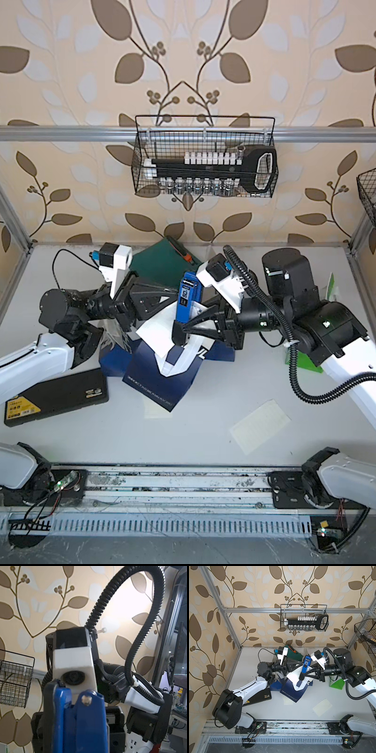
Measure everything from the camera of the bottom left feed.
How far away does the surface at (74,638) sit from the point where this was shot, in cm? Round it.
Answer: ~17 cm.
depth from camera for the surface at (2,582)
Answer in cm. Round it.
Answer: ~62 cm.
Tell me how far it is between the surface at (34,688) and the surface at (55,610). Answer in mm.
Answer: ~300 mm.
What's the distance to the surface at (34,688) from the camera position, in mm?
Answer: ~663 mm.
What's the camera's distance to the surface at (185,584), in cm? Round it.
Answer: ~81 cm.
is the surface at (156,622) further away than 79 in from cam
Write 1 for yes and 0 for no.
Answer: 0
